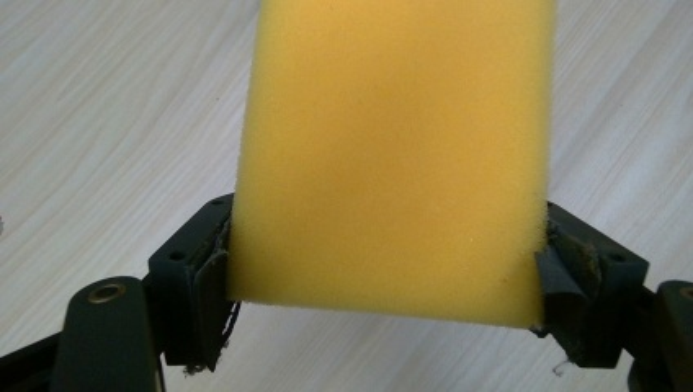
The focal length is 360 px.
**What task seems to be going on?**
Gripping a yellow foam block

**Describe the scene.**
A black two-fingered gripper holds a yellow foam block between its jaws. Behind it is a pale surface with a light wood-grain pattern.

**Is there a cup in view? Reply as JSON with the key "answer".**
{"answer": "no"}

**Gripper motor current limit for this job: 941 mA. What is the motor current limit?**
941 mA

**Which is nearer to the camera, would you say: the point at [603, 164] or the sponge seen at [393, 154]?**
The sponge seen at [393, 154] is closer.

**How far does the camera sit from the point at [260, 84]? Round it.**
Around 3 inches.

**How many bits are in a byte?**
Eight bits

